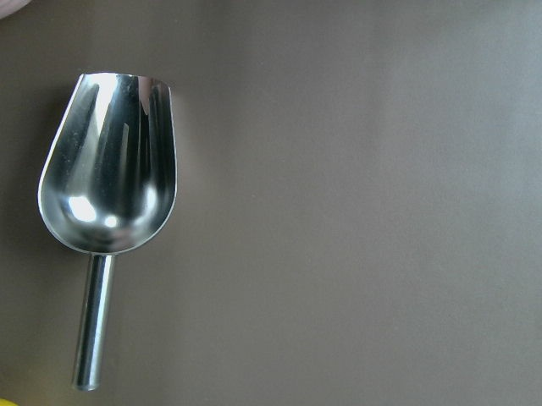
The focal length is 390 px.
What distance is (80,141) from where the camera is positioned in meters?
0.299

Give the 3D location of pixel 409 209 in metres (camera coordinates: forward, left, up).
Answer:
(0.349, -0.122, -0.007)

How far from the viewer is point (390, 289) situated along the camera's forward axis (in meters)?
0.349

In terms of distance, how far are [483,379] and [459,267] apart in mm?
107

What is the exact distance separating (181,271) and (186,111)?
135mm

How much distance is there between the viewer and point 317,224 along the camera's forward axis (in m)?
0.342

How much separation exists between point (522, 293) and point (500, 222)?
70 millimetres

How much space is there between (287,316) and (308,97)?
0.191 metres

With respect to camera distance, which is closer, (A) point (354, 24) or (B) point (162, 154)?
(B) point (162, 154)

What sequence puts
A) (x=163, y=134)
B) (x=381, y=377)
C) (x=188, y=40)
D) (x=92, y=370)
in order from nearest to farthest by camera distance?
(x=92, y=370), (x=163, y=134), (x=188, y=40), (x=381, y=377)

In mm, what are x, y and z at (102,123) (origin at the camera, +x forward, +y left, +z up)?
(306, 133, 61)

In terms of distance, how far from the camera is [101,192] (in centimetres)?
30.3

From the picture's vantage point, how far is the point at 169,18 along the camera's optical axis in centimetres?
32.6

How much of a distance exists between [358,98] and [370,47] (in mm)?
46

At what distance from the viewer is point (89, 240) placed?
0.285 meters

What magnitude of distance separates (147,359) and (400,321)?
22.2 cm

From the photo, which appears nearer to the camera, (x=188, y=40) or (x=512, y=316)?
(x=188, y=40)

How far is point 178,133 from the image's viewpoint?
12.96 inches

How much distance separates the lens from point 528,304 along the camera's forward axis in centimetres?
36.2

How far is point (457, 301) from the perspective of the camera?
355 millimetres

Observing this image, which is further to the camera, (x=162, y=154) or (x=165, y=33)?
(x=165, y=33)

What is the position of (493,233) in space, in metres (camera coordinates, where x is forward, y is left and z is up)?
(0.357, -0.202, -0.029)

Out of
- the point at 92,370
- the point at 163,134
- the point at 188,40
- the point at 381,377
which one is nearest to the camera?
the point at 92,370
